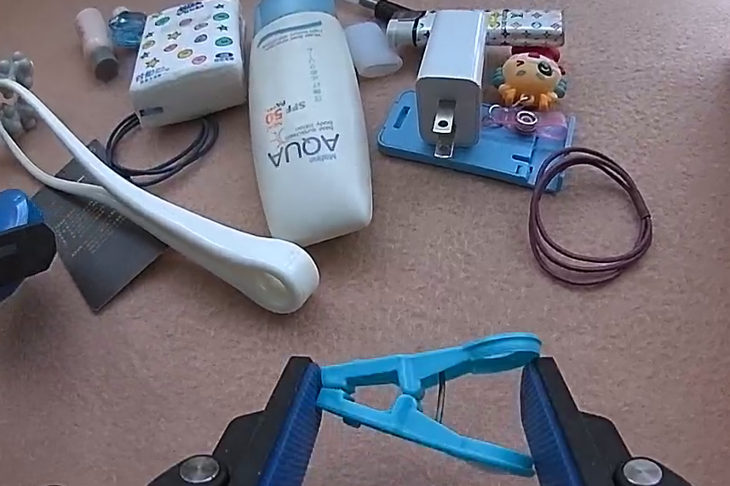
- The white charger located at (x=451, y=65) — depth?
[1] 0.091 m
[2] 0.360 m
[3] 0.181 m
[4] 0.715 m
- 3
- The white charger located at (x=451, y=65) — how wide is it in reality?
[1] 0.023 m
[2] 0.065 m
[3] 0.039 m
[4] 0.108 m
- 1
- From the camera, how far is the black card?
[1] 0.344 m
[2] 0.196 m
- 2
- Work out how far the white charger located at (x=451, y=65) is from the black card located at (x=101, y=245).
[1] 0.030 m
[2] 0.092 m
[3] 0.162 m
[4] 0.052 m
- 3
